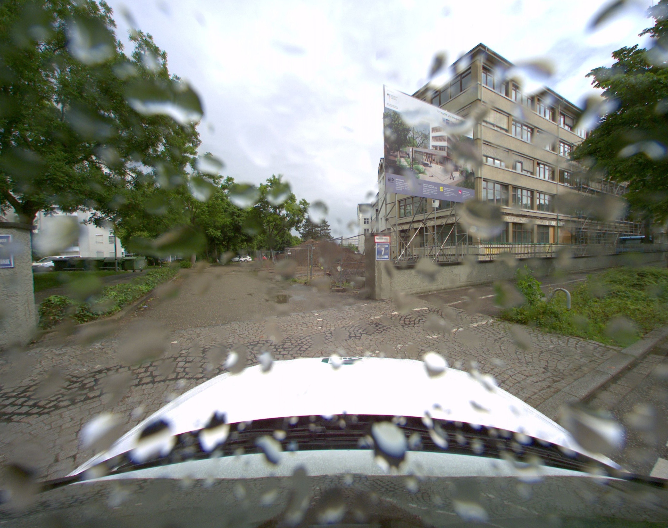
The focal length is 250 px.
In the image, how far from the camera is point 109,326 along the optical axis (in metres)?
4.90

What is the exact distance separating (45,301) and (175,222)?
9.92 meters

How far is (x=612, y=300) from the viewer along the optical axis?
516cm

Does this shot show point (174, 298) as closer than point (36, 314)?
No

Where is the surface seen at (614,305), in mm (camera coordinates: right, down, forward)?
(5790, 895, 5254)

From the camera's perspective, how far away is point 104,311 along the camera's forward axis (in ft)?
17.0

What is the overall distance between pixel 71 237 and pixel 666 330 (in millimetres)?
66979

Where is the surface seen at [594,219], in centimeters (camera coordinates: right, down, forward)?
(3947, -658, 3861)

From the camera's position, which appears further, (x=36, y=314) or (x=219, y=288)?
(x=219, y=288)

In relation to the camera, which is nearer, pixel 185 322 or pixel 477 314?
pixel 185 322

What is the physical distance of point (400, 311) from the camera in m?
5.90

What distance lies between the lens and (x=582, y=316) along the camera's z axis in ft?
16.2

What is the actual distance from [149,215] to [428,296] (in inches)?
604

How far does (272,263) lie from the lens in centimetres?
3222

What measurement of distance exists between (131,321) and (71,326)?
87cm

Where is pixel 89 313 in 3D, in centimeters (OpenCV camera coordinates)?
(-488, 98, 489)

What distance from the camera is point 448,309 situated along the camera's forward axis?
6212 millimetres

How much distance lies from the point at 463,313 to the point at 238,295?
23.6ft

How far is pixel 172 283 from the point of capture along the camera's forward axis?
12.9m

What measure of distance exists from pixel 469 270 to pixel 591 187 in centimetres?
4102

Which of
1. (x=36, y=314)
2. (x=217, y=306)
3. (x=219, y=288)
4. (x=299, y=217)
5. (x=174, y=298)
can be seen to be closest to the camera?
(x=36, y=314)

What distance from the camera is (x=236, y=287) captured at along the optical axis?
10.9m

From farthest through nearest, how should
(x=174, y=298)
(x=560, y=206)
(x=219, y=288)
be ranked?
(x=560, y=206)
(x=219, y=288)
(x=174, y=298)
